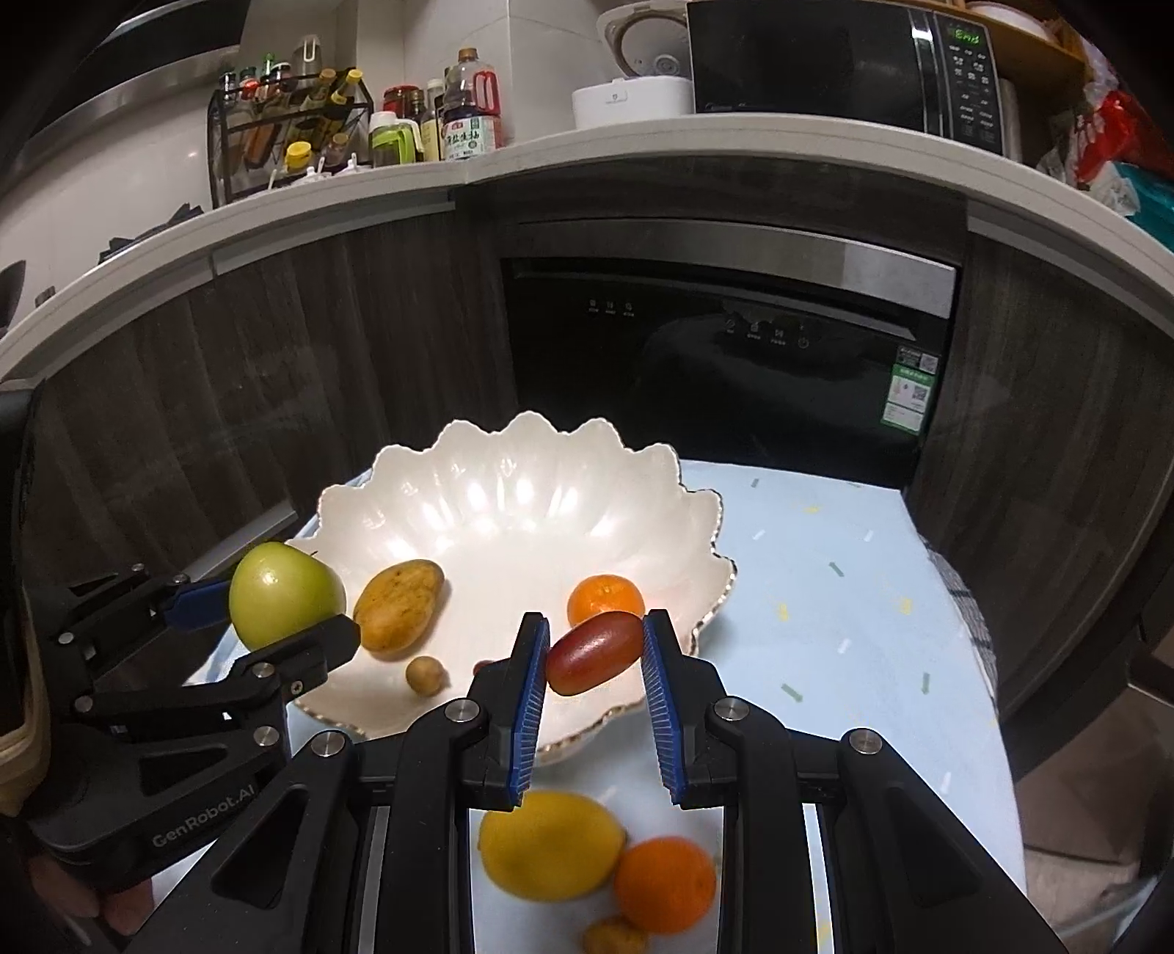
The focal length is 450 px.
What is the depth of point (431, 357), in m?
0.61
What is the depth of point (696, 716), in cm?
7.4
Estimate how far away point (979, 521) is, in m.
0.35
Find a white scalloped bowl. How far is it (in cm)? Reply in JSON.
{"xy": [527, 508], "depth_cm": 35.2}
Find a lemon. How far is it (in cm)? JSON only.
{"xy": [556, 846], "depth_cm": 13.5}
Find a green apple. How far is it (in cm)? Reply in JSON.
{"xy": [283, 591], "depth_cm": 12.2}
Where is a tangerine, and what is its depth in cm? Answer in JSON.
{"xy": [605, 591], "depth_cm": 24.7}
